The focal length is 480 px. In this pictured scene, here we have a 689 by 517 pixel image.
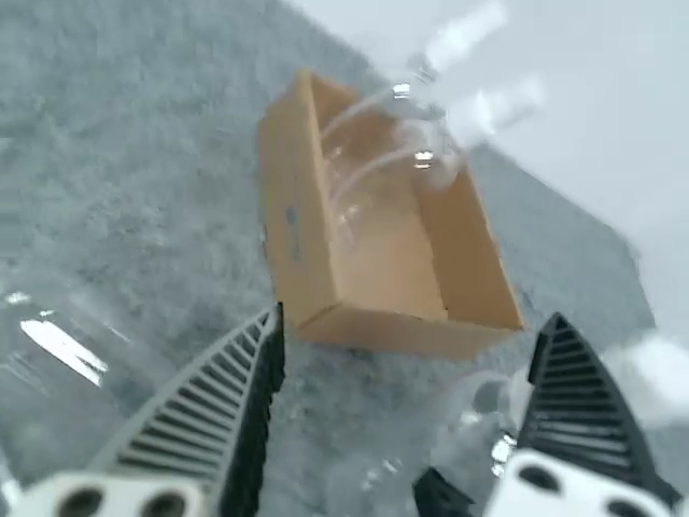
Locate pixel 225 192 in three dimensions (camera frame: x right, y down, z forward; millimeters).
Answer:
(-77, -48, 321)

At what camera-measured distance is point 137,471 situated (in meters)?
0.079

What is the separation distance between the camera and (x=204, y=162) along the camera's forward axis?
0.322 metres

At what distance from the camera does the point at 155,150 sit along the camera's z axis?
30.3cm

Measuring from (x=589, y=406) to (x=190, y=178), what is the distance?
0.272 meters

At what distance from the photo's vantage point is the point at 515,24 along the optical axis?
528 mm

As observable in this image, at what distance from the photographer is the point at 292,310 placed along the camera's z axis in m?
0.287

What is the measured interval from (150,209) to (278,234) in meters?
0.077

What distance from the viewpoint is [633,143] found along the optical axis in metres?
0.662

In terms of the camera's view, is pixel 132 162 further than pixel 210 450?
Yes

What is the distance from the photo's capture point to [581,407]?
0.091 meters

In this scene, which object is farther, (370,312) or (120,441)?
(370,312)

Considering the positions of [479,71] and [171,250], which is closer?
[171,250]

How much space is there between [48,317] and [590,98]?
618 millimetres

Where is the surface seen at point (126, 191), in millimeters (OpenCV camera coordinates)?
(-122, -42, 278)

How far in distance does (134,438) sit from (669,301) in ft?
2.842

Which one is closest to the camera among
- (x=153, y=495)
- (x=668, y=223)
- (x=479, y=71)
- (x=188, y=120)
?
(x=153, y=495)

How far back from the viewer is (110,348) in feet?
0.762

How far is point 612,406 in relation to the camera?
9.0cm

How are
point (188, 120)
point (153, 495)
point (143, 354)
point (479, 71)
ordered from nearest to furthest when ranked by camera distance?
1. point (153, 495)
2. point (143, 354)
3. point (188, 120)
4. point (479, 71)

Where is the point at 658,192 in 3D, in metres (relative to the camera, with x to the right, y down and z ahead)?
(0.482, -0.110, 0.744)

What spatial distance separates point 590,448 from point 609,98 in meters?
0.633

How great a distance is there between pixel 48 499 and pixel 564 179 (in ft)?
2.494
